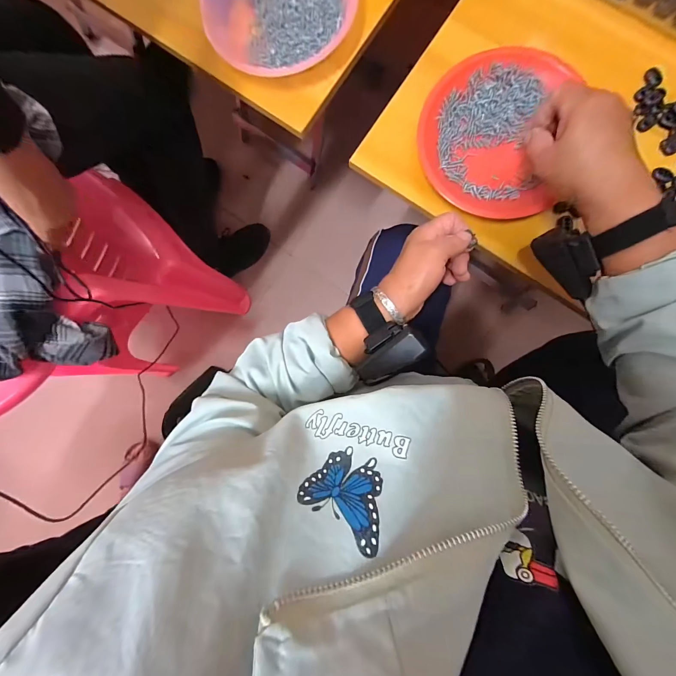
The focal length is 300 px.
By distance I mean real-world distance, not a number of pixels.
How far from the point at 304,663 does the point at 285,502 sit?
0.189 feet

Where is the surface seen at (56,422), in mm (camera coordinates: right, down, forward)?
(-893, 268, 960)

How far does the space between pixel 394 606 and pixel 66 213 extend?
48.5cm

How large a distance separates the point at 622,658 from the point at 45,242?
558mm

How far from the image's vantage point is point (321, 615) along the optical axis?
121 millimetres

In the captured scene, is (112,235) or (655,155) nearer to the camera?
(655,155)

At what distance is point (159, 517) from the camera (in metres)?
0.128

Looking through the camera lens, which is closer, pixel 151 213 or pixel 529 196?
pixel 529 196

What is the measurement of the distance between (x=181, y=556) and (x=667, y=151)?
58.7 centimetres

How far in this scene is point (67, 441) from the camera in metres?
0.981

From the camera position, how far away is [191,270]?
2.279ft

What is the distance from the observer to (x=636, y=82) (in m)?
0.353

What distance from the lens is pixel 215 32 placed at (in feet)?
1.257

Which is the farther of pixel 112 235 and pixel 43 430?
pixel 43 430

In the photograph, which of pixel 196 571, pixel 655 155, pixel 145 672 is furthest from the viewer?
pixel 655 155

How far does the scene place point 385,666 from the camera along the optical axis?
0.363ft

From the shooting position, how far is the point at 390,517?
0.159 metres

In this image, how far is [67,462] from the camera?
99.7 cm

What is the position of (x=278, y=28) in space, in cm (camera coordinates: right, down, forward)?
(-7.8, -40.3, 39.4)

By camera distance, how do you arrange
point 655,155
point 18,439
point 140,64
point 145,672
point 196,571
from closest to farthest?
point 145,672
point 196,571
point 655,155
point 140,64
point 18,439

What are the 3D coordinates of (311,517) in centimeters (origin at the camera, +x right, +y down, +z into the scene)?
(-1.4, 9.1, 15.3)

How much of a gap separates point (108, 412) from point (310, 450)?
3.735 ft
